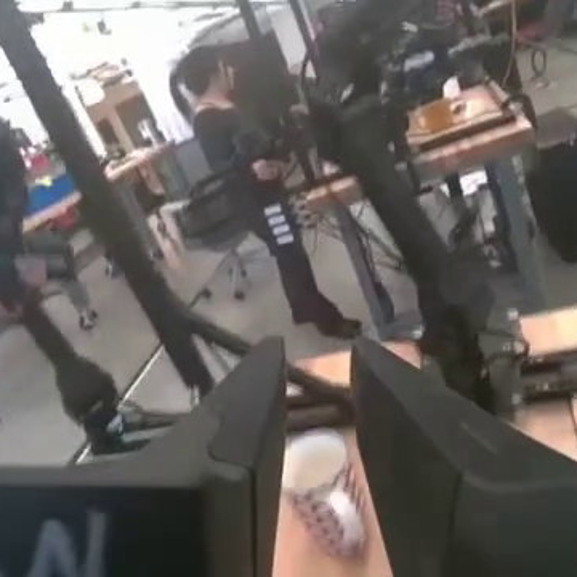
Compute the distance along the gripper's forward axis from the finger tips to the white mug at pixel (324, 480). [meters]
About 0.318m, forward only.

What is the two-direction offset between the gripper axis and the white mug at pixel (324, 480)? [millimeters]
Shift 49mm to the right and 301mm down.

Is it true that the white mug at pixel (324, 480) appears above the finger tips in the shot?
No.

